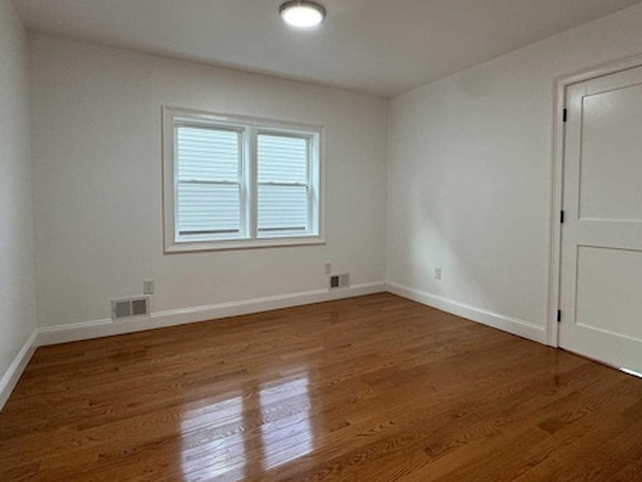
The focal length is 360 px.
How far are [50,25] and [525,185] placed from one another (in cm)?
405

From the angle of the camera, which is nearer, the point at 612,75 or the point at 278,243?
the point at 612,75

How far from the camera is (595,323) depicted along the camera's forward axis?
2.65 meters

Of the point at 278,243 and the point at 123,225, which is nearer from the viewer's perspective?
the point at 123,225

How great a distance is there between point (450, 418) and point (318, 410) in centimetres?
73

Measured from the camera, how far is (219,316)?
12.4ft

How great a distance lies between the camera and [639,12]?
86.9 inches

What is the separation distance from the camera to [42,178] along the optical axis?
2998mm

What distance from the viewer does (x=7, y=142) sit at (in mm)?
2359

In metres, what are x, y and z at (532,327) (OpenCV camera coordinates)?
(1.83, 0.73, 3.05)

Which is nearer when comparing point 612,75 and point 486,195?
point 612,75

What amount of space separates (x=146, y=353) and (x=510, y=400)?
261 cm

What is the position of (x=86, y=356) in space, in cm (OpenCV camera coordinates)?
(-178, 87, 288)

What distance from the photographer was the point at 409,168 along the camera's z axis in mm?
4279

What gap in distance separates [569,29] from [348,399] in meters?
3.15

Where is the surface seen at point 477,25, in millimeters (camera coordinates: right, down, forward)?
(1204, -1653, 2573)

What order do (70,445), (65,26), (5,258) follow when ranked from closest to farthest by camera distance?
1. (70,445)
2. (5,258)
3. (65,26)

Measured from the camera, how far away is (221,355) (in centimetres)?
287

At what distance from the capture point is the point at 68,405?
2.21m

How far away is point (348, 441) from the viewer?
1.82m

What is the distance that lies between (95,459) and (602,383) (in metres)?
2.93

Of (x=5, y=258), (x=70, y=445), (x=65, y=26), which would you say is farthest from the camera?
(x=65, y=26)

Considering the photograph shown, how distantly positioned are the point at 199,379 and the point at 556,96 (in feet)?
11.2
